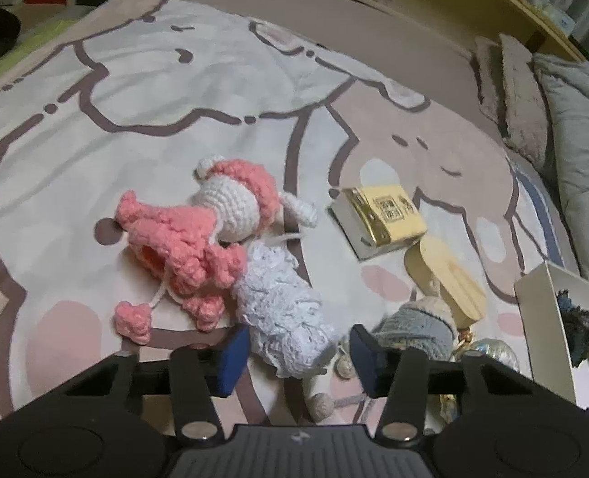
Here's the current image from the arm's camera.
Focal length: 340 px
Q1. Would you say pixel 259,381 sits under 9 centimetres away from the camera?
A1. No

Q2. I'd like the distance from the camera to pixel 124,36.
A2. 31.8 centimetres from the camera.

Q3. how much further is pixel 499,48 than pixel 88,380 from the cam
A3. 68.4 centimetres more distance.

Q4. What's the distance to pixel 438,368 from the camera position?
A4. Depth: 9.2 centimetres.

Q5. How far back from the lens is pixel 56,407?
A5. 5.6 centimetres, roughly.

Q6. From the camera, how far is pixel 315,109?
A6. 35.9 centimetres, roughly.

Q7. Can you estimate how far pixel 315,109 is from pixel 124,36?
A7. Best guess: 25.3 centimetres.

